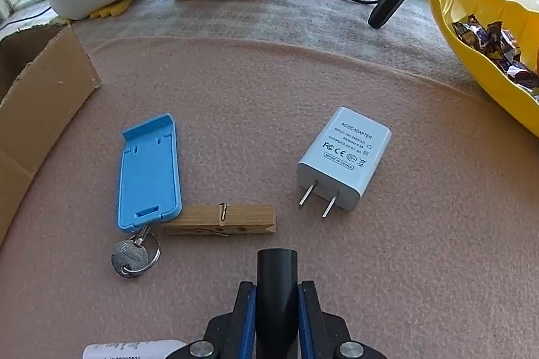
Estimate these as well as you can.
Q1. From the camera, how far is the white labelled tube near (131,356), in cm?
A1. Around 11.5 centimetres.

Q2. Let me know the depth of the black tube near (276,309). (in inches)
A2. Estimated at 4.4 inches.

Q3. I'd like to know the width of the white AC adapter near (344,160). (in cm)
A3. About 3.4 centimetres across.

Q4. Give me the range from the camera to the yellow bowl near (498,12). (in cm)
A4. 20.3 centimetres from the camera.

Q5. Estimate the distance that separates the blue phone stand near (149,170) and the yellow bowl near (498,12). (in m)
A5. The distance is about 0.358 metres.

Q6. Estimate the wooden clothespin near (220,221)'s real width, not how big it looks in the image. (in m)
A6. Roughly 0.016 metres.

